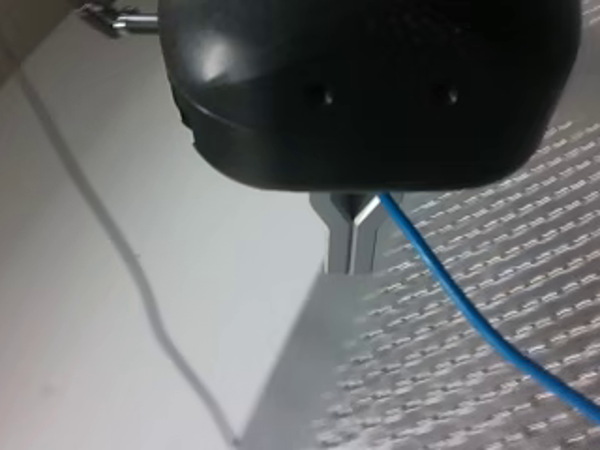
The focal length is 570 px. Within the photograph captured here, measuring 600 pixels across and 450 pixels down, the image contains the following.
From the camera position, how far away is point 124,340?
0.464 meters

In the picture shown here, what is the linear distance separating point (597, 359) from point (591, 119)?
0.206 meters

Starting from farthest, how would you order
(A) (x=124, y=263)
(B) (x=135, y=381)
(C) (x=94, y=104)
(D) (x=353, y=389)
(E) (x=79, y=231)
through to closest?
(C) (x=94, y=104) > (E) (x=79, y=231) > (A) (x=124, y=263) > (B) (x=135, y=381) > (D) (x=353, y=389)

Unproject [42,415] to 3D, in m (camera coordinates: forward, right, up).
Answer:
(0.446, -0.202, -0.149)

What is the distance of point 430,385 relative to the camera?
360 millimetres

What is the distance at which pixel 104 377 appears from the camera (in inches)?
17.63

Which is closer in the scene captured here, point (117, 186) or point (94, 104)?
point (117, 186)

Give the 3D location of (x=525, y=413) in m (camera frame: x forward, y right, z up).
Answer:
(0.332, 0.133, -0.111)

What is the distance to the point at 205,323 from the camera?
0.449m

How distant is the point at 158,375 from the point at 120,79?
1.432ft

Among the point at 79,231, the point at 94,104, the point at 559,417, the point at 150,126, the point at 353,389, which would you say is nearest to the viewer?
the point at 559,417

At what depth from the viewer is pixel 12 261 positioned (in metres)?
0.573

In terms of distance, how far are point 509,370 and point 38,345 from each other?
1.256ft

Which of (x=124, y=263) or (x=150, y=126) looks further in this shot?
(x=150, y=126)

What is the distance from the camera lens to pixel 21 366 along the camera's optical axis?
48.4 centimetres

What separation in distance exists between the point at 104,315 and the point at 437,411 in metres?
0.291

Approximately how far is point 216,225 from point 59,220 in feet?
0.618

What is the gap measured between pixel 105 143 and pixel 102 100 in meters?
0.090

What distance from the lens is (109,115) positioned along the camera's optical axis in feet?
2.247

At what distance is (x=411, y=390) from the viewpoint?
36.2cm

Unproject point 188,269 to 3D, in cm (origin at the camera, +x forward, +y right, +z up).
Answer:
(49.1, -9.6, -3.8)

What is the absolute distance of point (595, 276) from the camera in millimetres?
371

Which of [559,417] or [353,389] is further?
[353,389]
